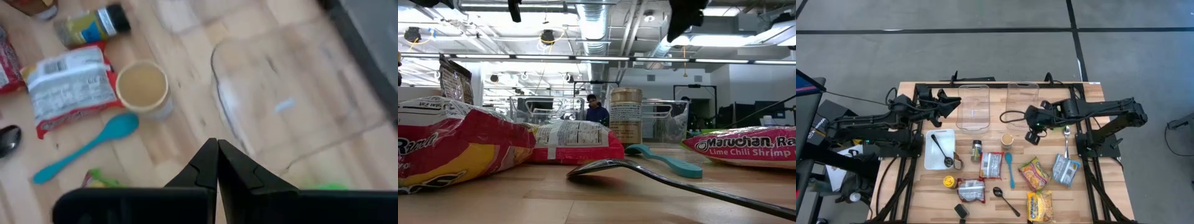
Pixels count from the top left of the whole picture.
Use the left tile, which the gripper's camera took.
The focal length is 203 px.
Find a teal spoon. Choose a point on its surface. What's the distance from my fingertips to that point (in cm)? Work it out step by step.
Where the fingertips would meet: pixel (218, 146), depth ≈ 10.9 cm
Teal spoon: pixel (87, 146), depth ≈ 31.1 cm
Forward = object depth - fingertip depth = 31.1 - 10.9 = 20.2 cm
Right of the fingertips ≈ -18.3 cm
Down from the fingertips ≈ 3.4 cm
Total distance = sqrt(forward^2 + right^2 + down^2) = sqrt(20.2^2 + (-18.3)^2 + 3.4^2) = 27.5 cm
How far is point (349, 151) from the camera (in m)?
0.34
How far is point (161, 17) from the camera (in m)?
0.36
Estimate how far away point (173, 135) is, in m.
0.33
